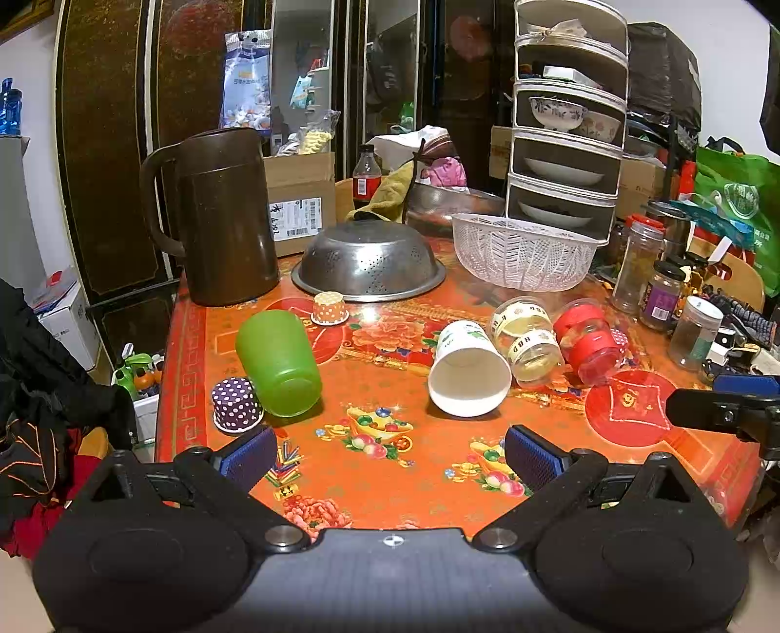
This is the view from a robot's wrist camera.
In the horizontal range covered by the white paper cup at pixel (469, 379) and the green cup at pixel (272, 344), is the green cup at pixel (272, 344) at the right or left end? left
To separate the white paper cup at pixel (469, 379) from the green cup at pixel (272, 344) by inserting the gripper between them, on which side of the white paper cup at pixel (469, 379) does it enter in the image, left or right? left
